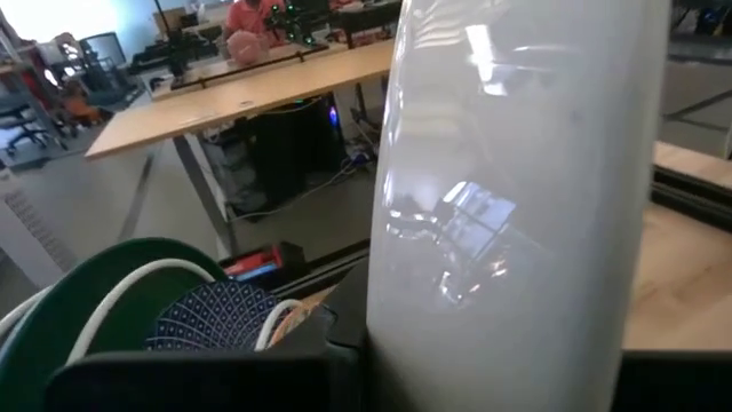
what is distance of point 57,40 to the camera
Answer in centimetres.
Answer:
356.9 cm
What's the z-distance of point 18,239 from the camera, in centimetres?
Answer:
133.4 cm
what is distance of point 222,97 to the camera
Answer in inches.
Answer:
72.5 in
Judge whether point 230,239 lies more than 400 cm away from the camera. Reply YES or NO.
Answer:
NO
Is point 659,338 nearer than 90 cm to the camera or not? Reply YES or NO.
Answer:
YES
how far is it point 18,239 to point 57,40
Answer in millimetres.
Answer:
3338 mm
